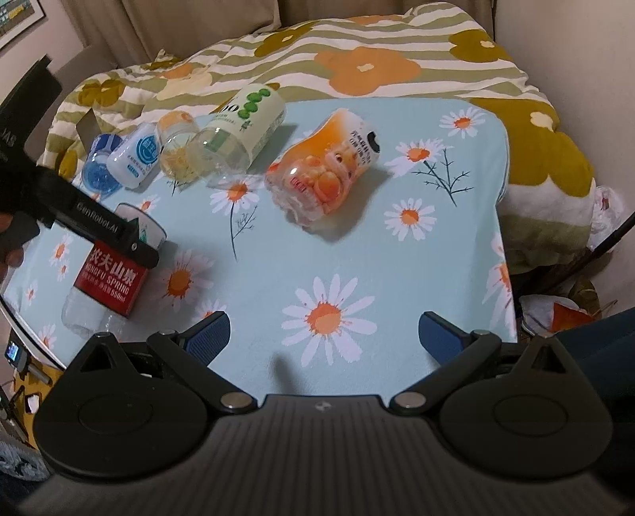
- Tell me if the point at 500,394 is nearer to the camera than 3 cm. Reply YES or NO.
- NO
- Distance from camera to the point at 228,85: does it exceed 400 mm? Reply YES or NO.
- YES
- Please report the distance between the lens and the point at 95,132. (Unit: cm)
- I'd estimate 76.6 cm.
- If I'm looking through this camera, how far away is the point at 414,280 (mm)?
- Close to 193 mm.
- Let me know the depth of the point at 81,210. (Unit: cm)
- It's roughly 14.0 cm from the lens.
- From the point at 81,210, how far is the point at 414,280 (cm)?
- Approximately 22.6 cm.
